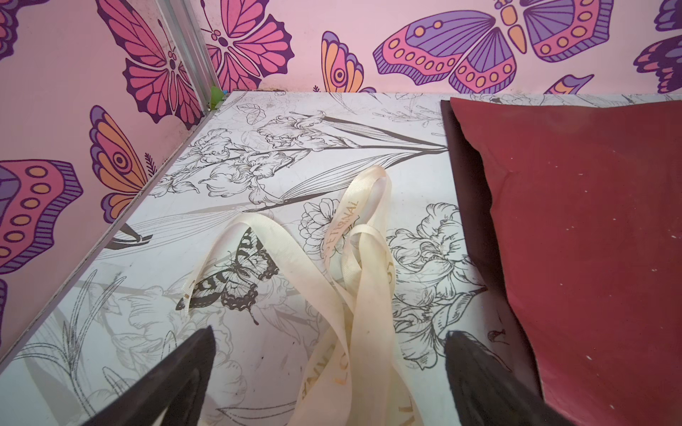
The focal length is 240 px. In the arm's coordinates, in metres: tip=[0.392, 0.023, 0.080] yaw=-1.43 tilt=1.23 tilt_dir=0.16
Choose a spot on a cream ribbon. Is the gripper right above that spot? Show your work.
Cream ribbon: at (353, 391)
Where the gripper would land: (331, 380)
Gap right in the image ≈ 0.013 m
Gap up in the image ≈ -0.006 m
Image right, in the arm's axes = (cos(yaw), sin(yaw)) = (cos(-1.43), sin(-1.43)) = (0.140, -0.990)
Image up, in the arm's axes = (-sin(yaw), cos(yaw)) = (0.990, 0.140)
Move = gap right * image right + gap up * image up = 0.013 * (0.140, -0.990) + (-0.006) * (0.990, 0.140) = (-0.004, -0.014) m
New position = tip + move = (0.392, 0.023) + (-0.004, -0.014) = (0.388, 0.009) m
Distance to move = sqrt((-0.004)^2 + (-0.014)^2) = 0.015 m
Lined up (within 0.02 m)? 0.015 < 0.02, so yes
